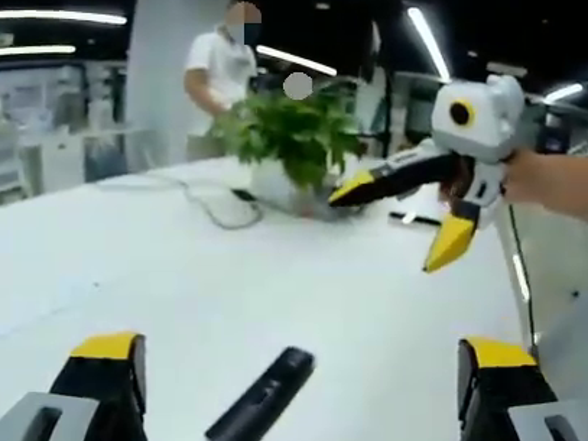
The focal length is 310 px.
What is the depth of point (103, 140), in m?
2.505
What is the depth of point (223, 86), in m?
1.574
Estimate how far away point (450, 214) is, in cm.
21.9
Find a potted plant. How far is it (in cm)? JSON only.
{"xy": [298, 142], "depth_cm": 70.3}
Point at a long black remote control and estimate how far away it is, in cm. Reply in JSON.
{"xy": [237, 431], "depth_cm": 19.7}
